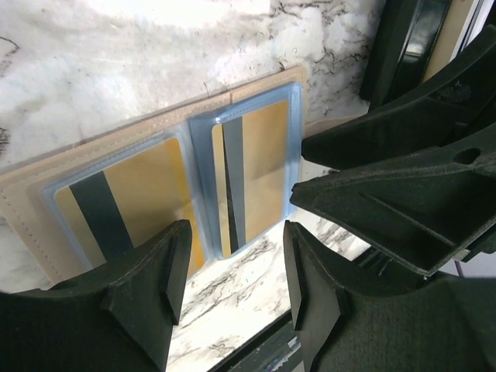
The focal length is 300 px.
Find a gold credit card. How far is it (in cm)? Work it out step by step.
Location: (118, 207)
Opposite edges: (84, 251), (191, 201)
Apparent span = sqrt((191 - 84)^2 + (251 - 201)^2) = 118 px
Actual span: about 5.4 cm
Depth = focal length * actual span / apparent span = 300 * 5.4 / 118 = 13.7 cm
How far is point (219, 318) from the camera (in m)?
0.236
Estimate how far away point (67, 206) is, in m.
0.117
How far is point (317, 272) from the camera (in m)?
0.088
